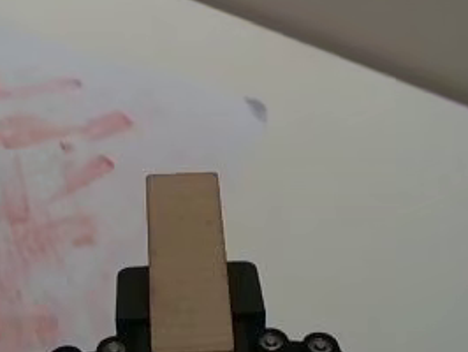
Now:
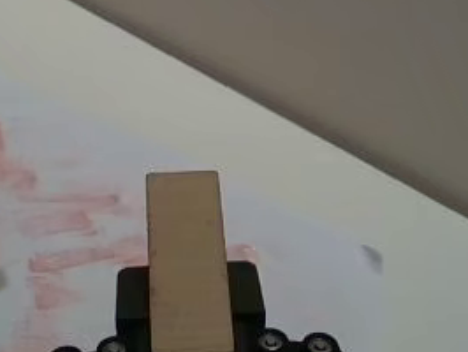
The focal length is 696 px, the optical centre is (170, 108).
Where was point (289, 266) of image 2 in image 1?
[172, 126]
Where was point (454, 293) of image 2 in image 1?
[335, 131]
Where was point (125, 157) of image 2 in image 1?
out of view
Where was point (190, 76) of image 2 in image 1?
out of view
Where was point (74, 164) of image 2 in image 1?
out of view
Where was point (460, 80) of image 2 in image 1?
out of view
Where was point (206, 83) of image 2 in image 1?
out of view
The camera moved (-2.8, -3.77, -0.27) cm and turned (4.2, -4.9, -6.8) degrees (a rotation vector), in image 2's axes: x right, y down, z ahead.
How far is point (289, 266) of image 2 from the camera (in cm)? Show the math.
Same point in image 1: (172, 126)
Lens distortion: small
Without the rotation = (172, 126) rotated by (-4.2, 4.9, 6.8) degrees = (227, 181)
Parallax in y = 181 - 266 = -85 px
Pixels from centre = 181 - 108 = 73 px
Depth = (focal length · move down - pixels from centre · move ahead) / parallax = (696 · (-3.77) - 73 · (-0.27)) / (-85) = (-2623.92 - (-19.71)) / (-85) = -2604.21 / (-85) = 30.6 cm
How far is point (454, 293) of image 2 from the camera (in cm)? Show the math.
Same point in image 1: (335, 131)
Lens distortion: small
Without the rotation = (335, 131) rotated by (-4.2, 4.9, 6.8) degrees = (393, 207)
Parallax in y = 207 - 293 = -86 px
Pixels from centre = 207 - 108 = 99 px
Depth = (focal length · move down - pixels from centre · move ahead) / parallax = (696 · (-3.77) - 99 · (-0.27)) / (-86) = (-2623.92 - (-26.73)) / (-86) = -2597.19 / (-86) = 30.2 cm
